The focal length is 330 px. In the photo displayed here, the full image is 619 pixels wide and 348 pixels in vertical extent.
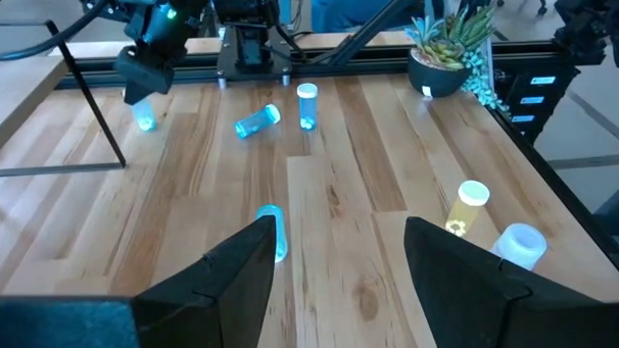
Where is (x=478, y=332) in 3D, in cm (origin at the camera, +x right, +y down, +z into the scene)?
(3.5, 3.3, 6.8)

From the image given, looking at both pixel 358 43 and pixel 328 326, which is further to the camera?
pixel 358 43

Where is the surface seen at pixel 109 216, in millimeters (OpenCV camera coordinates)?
(-218, 47, 363)

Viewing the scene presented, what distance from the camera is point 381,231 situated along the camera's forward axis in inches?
13.63

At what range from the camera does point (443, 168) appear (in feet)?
1.353

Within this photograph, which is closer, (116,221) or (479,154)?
(116,221)

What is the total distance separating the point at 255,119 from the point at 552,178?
38.6 centimetres

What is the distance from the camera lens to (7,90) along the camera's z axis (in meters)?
0.275

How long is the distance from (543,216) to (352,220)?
0.212 m

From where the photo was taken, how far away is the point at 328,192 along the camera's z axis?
1.267 feet

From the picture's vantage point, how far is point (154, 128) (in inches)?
18.74

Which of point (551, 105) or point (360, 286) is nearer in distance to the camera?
point (360, 286)

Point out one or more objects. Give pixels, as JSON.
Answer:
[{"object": "teal bottle", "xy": [280, 246]}]

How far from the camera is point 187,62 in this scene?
58.2cm

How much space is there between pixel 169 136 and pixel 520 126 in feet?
2.190

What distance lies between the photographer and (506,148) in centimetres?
43.7

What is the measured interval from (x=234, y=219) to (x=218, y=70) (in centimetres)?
29.8

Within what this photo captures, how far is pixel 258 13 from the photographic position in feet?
1.647
